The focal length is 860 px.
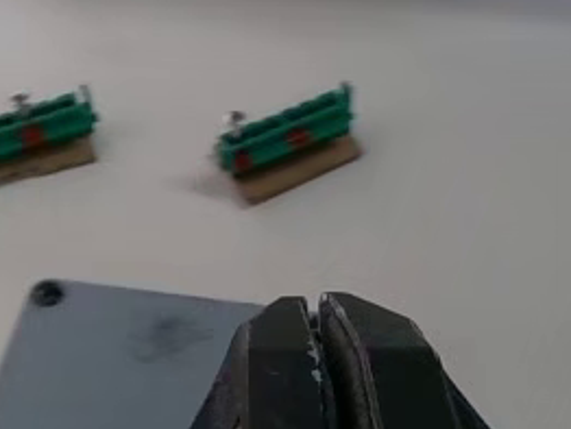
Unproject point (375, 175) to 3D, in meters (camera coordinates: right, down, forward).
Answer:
(0.030, -0.013, 0.286)

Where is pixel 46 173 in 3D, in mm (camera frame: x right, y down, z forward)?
(-81, -14, 287)

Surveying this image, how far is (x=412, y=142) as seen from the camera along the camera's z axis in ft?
0.969

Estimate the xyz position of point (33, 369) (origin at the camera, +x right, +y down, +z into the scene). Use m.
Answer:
(-0.053, 0.033, 0.176)

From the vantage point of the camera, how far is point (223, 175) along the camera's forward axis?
0.941 ft

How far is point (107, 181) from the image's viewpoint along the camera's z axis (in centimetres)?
28.4

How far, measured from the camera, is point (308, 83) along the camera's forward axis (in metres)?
0.312

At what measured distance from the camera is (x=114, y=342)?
179 millimetres

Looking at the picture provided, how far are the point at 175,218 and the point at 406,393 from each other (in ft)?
0.681

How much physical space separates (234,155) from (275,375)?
0.206 metres

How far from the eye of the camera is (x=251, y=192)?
279mm

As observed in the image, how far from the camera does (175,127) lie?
0.299 m

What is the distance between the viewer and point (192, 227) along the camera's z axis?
27.2 centimetres

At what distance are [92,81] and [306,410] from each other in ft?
0.856

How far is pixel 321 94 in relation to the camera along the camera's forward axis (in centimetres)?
28.4
